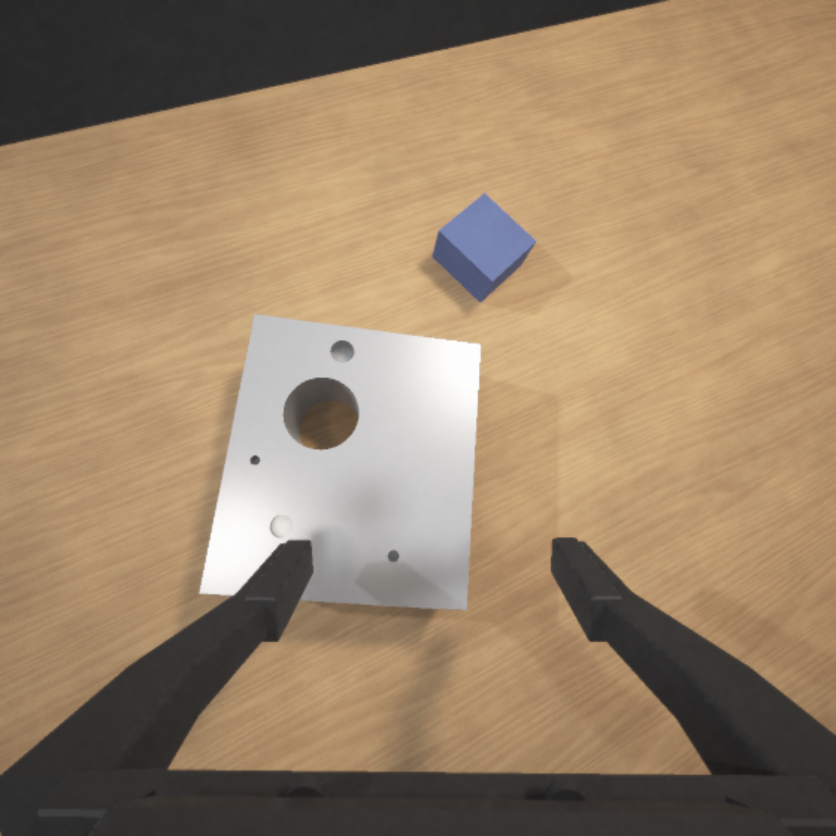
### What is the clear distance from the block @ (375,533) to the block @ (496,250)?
~0.05 m

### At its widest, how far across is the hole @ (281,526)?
~0.01 m

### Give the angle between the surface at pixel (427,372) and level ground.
~0°

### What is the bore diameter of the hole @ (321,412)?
~0.03 m

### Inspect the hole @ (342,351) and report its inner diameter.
~0.01 m

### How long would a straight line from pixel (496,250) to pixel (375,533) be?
~0.17 m

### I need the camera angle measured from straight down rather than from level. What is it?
~14°

